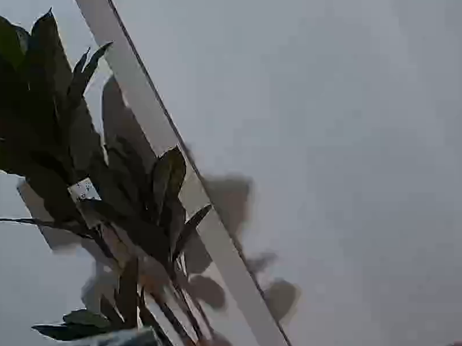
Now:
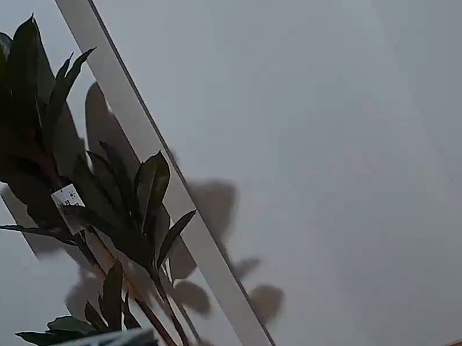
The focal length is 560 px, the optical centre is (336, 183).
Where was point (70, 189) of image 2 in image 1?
[87, 183]
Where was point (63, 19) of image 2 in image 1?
[81, 14]
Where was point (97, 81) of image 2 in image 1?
[114, 75]
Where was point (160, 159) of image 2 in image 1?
[176, 154]
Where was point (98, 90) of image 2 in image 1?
[115, 84]
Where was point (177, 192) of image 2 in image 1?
[192, 187]
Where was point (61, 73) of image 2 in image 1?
[79, 67]
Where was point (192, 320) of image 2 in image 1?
[206, 315]
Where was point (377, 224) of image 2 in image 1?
[392, 221]
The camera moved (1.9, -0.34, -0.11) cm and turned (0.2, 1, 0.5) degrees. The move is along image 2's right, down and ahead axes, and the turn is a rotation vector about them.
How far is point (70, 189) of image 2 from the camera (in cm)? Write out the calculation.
Same point in image 1: (87, 183)
Lens distortion: too large to triangulate
Depth by eye ~ 151.0 cm
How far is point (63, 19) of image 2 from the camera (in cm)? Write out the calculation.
Same point in image 1: (81, 14)
Lens distortion: too large to triangulate
Depth by eye ~ 152.1 cm
